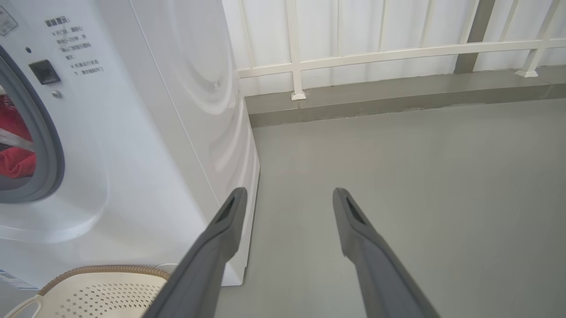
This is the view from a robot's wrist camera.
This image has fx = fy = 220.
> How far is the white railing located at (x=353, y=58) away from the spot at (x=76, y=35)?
Approx. 964 mm
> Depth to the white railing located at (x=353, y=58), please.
Approx. 933 mm
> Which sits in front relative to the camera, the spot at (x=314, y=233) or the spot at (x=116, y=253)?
The spot at (x=116, y=253)
